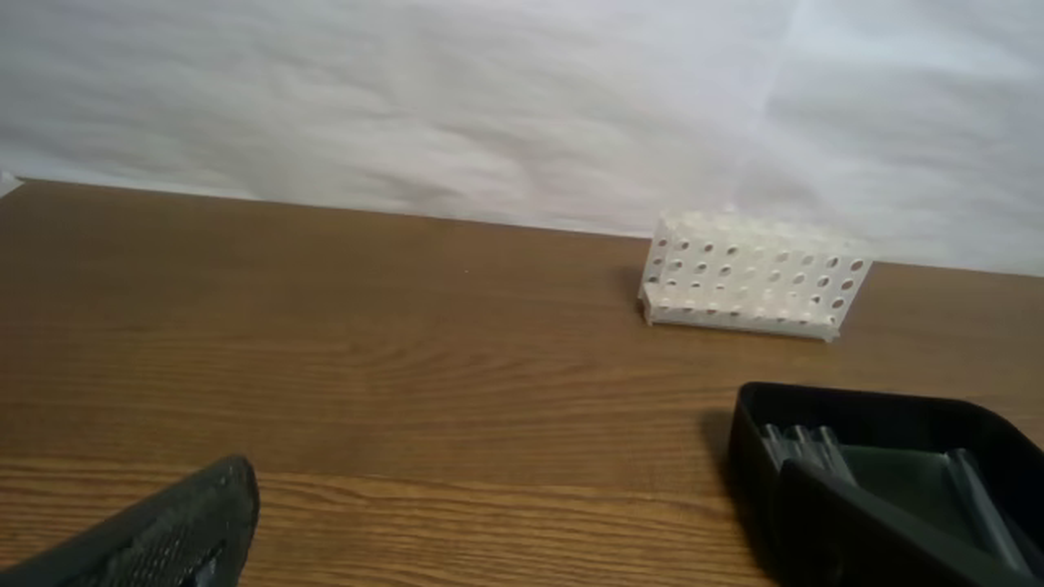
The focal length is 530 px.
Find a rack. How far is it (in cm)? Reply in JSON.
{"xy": [752, 276], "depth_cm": 46.1}
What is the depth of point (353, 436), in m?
0.324
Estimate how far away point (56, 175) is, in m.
0.601
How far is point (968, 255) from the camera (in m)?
0.665
